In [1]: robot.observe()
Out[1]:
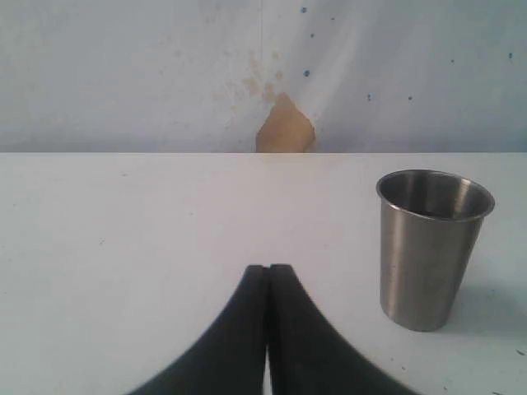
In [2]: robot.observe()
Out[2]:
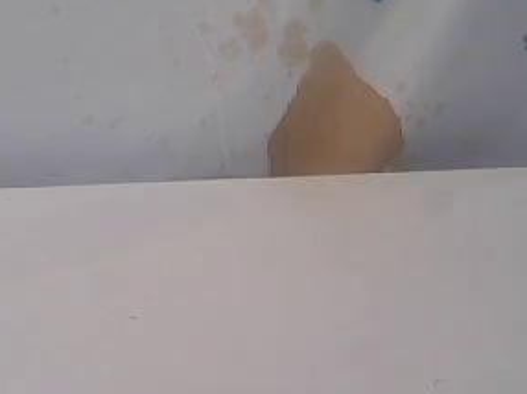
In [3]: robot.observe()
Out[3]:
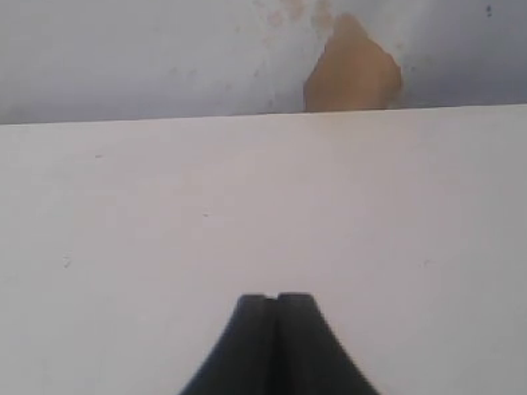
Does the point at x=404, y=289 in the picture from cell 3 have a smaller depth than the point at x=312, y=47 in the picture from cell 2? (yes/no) yes
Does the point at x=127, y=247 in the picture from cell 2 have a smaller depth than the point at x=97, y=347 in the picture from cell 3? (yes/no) no
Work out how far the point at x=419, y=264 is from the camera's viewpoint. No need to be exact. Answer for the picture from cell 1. ~32 cm
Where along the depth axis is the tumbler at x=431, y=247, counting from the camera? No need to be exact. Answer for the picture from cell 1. ~31 cm
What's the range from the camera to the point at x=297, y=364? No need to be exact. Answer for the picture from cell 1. ~7 cm
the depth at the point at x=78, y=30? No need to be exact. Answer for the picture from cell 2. ~73 cm
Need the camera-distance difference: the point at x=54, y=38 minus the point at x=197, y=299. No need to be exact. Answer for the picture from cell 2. ~18 cm
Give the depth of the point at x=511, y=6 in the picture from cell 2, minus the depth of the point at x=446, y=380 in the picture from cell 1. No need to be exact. 40 cm
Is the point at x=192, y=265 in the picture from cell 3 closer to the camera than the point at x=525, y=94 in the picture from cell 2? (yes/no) yes
